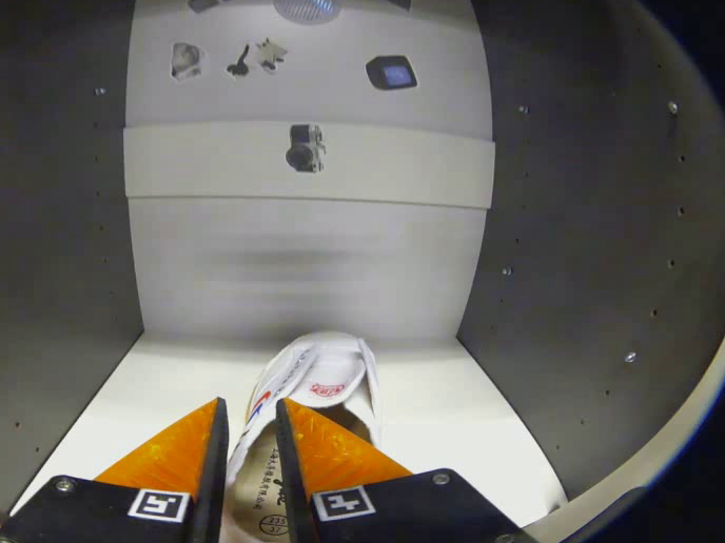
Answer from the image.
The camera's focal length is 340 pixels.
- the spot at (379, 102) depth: 26 cm.
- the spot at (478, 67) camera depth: 27 cm.
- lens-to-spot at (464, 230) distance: 32 cm.
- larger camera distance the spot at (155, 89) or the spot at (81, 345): The spot at (155, 89).
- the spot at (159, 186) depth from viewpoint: 24 cm.
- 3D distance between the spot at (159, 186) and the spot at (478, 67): 33 cm.
